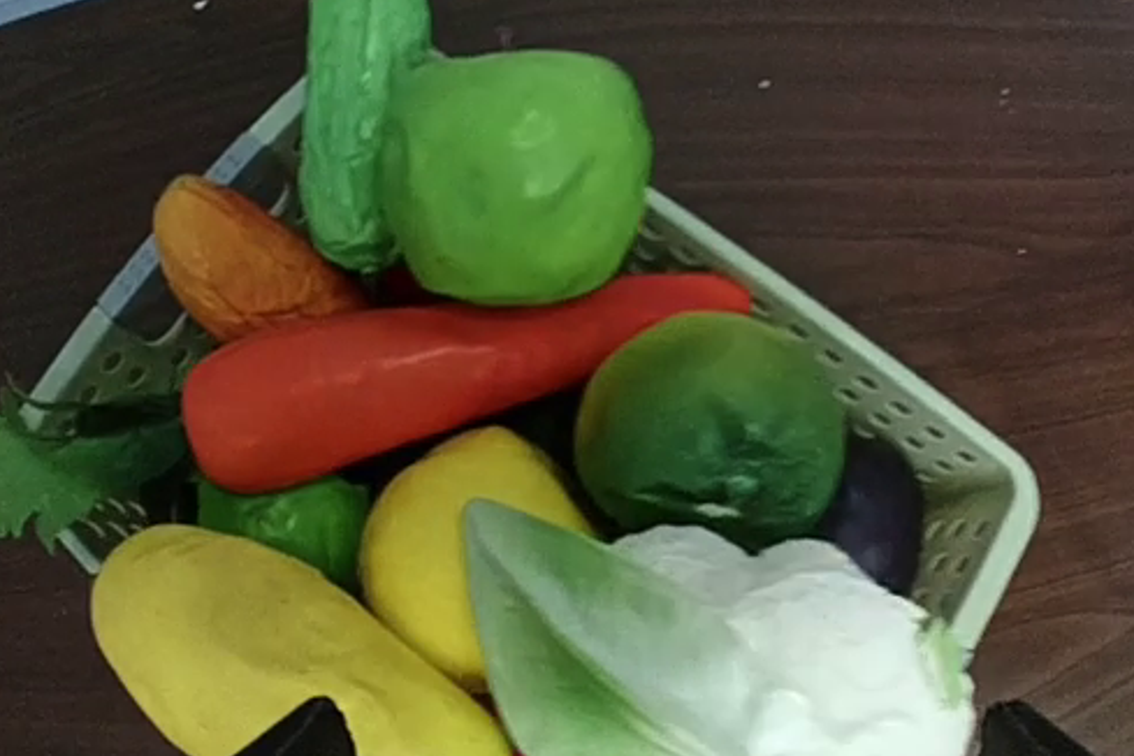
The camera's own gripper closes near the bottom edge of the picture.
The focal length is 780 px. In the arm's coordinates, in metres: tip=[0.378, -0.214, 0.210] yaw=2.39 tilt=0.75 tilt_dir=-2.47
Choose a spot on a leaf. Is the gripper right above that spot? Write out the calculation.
Leaf: pixel (629, 696)
Going straight down, the gripper lands at: (630, 703)
Error right in the picture ≈ -0.001 m
Error up in the picture ≈ 0.002 m
Picture right, in the arm's axes = (cos(yaw), sin(yaw)) = (cos(2.39), sin(2.39)) = (-0.731, 0.683)
Picture up, in the arm's axes = (-sin(yaw), cos(yaw)) = (-0.683, -0.731)
Move = error right × picture right + error up × picture up = -0.001 × (-0.731, 0.683) + 0.002 × (-0.683, -0.731) = (-0.001, -0.002) m
Goal = tip + move = (0.378, -0.214) + (-0.001, -0.002) = (0.377, -0.216) m
Distance to move = √((-0.001)² + (-0.002)²) = 0.002 m
Lined up (within 0.02 m)? 0.002 < 0.02, so yes
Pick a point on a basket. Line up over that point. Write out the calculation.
Basket: pixel (135, 344)
Going straight down, the gripper lands at: (630, 703)
Error right in the picture ≈ -0.167 m
Error up in the picture ≈ 0.094 m
Picture right, in the arm's axes = (cos(yaw), sin(yaw)) = (cos(2.39), sin(2.39)) = (-0.731, 0.683)
Picture up, in the arm's axes = (-sin(yaw), cos(yaw)) = (-0.683, -0.731)
Move = error right × picture right + error up × picture up = -0.167 × (-0.731, 0.683) + 0.094 × (-0.683, -0.731) = (0.058, -0.183) m
Goal = tip + move = (0.378, -0.214) + (0.058, -0.183) = (0.436, -0.397) m
Distance to move = √(0.058² + (-0.183)²) = 0.192 m
Lined up before the move (within 0.02 m)? 0.192 ≥ 0.02, so no
